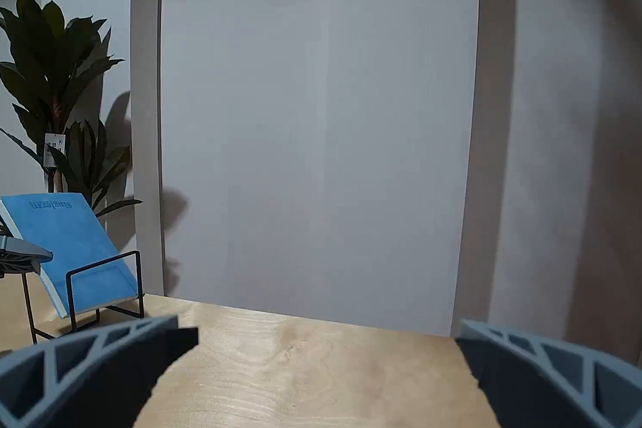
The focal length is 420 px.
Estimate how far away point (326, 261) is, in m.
1.56
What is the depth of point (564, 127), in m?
1.45
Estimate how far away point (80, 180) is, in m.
1.54
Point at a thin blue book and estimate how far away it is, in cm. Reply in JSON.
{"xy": [58, 222], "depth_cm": 61.3}
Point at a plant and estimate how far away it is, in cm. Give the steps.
Location: (88, 169)
Opposite edges: (66, 183), (106, 139)
Size in pixels = sqrt((106 - 66)**2 + (183 - 139)**2) = 59 px
Real size ~ 22.6 cm
Distance from the camera = focal length * real size / size in pixels = 420 * 22.6 / 59 = 160.9 cm
